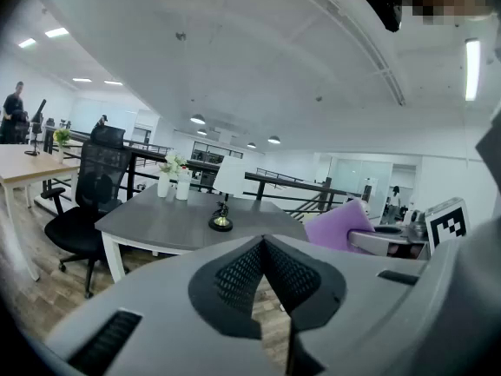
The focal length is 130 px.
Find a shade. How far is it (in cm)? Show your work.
Pixel: (230, 179)
Opposite edges: (226, 193), (235, 158)
Size in the image = √((235 - 226)² + (193 - 158)²) = 36 px
True size ≈ 17.0 cm
Distance from the camera = focal length × true size / size in the image = 130 × 17.0 / 36 = 61.4 cm
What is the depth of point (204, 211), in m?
0.77
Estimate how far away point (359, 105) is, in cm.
311.8
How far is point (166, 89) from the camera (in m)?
3.04
